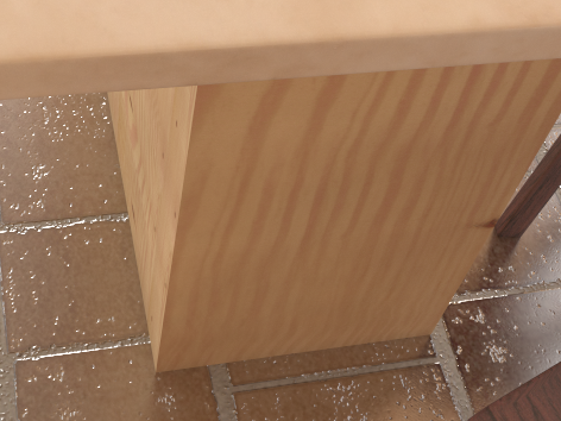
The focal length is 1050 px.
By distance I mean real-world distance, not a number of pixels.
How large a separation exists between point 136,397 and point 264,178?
2.00 ft

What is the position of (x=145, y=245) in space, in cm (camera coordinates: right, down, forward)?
(-24, 6, 188)

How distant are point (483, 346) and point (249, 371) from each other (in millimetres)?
463

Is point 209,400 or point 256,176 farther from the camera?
point 209,400

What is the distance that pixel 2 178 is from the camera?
2097 mm

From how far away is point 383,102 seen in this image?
54.4 inches

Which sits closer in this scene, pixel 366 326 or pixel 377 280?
pixel 377 280

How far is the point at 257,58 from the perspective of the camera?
0.71 metres

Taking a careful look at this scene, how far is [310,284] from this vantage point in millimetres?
1767

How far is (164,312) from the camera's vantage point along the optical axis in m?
1.73

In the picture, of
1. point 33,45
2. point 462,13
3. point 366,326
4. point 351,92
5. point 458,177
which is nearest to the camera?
point 33,45

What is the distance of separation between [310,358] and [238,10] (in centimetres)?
134

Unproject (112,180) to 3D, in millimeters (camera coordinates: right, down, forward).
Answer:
(-343, -62, 2138)

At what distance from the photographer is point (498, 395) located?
2006mm

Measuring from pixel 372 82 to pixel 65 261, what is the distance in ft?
2.95

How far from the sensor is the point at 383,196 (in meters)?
1.58

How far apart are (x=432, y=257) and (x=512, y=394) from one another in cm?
75

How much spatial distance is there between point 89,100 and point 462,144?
100 centimetres

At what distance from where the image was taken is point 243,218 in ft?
5.06

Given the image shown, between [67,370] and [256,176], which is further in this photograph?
[67,370]

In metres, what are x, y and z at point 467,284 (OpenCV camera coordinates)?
(0.37, 0.15, 2.13)

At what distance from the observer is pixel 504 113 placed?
1468mm

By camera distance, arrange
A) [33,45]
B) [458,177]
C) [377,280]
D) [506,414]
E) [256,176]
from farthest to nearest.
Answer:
[377,280], [458,177], [256,176], [506,414], [33,45]
